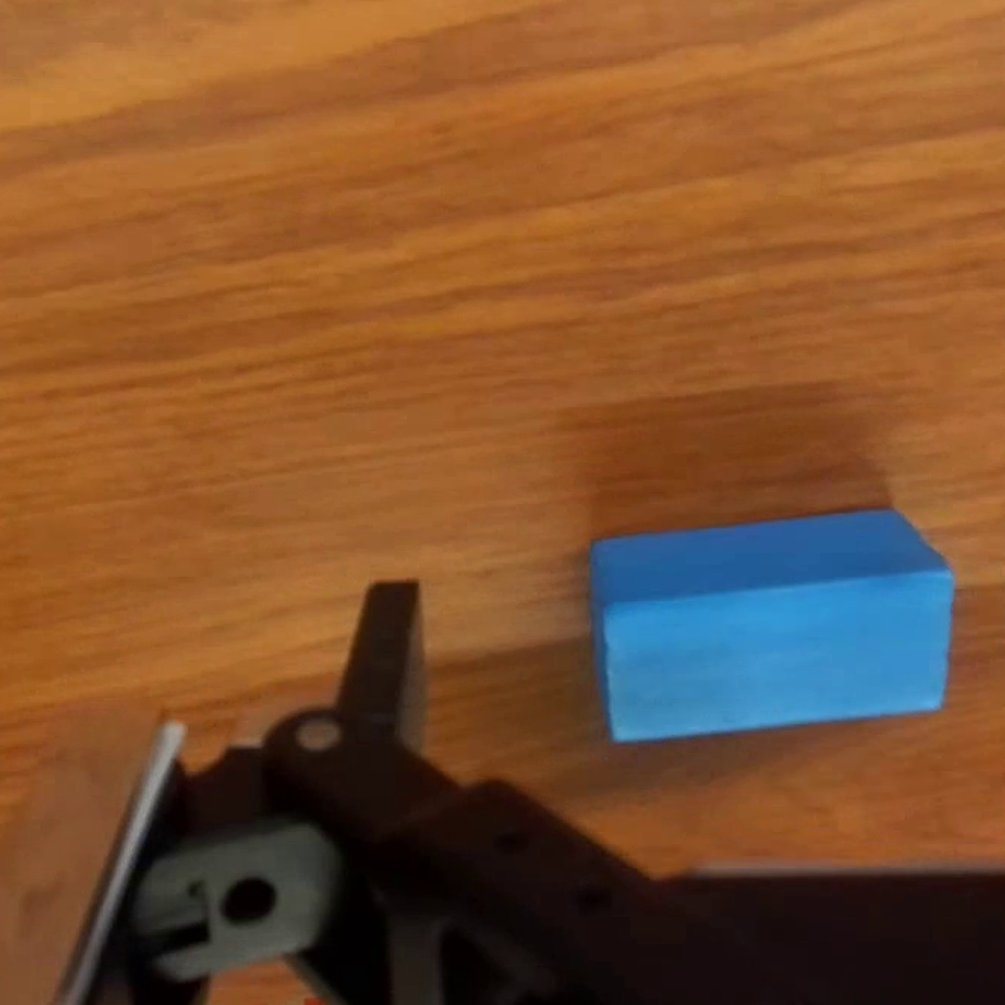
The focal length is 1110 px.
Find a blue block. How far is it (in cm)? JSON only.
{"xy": [773, 623], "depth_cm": 18.9}
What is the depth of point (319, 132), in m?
0.185
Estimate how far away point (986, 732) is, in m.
0.236
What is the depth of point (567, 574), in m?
0.218
